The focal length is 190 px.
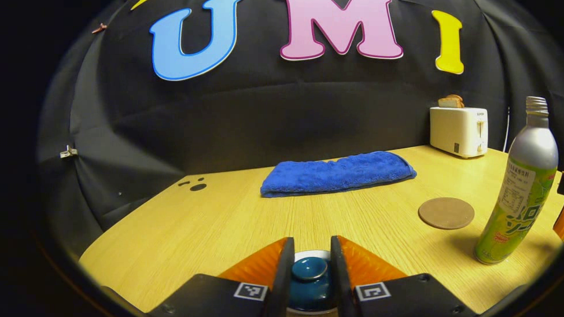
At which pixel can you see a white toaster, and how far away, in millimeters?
[458, 131], 351 millimeters

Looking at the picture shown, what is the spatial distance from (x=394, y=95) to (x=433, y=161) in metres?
0.260

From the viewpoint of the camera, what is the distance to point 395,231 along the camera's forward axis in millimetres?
204

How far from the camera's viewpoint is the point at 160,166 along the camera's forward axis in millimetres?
610

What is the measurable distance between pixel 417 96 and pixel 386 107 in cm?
12.7

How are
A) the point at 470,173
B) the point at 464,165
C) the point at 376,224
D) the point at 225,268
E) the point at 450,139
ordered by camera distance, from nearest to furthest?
1. the point at 225,268
2. the point at 376,224
3. the point at 470,173
4. the point at 464,165
5. the point at 450,139

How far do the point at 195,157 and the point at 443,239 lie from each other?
684mm

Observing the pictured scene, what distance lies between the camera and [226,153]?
587 mm

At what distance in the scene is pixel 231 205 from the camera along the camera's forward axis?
15.51 inches

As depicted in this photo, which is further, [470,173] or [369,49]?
[369,49]

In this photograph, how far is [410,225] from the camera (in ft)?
0.660

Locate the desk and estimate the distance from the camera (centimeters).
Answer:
(204, 227), 30.6 centimeters

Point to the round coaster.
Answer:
(445, 213)

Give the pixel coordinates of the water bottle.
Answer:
(517,185)

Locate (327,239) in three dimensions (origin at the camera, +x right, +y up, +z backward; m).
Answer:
(0.059, -0.129, -0.232)

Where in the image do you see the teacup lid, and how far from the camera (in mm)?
[309,269], 109 mm

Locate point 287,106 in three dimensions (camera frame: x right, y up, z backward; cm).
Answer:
(1.3, 16.6, -50.1)

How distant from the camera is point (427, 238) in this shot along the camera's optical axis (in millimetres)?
164

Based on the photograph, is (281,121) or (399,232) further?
(281,121)

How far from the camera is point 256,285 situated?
71 mm

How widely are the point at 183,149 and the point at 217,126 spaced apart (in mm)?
168

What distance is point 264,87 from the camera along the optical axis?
0.476 metres

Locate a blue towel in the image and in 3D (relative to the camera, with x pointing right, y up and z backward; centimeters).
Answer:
[338,173], at (12.9, -3.9, -41.2)
